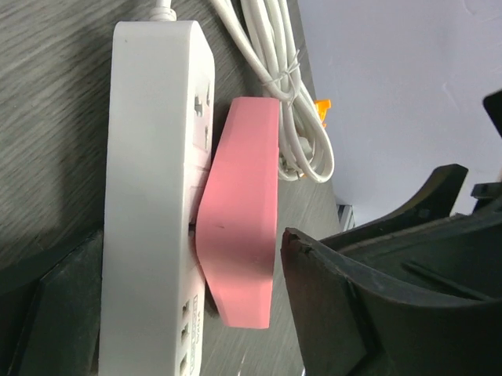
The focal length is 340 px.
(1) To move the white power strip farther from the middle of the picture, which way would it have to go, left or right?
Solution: left
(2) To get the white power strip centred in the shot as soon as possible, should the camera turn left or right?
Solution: left
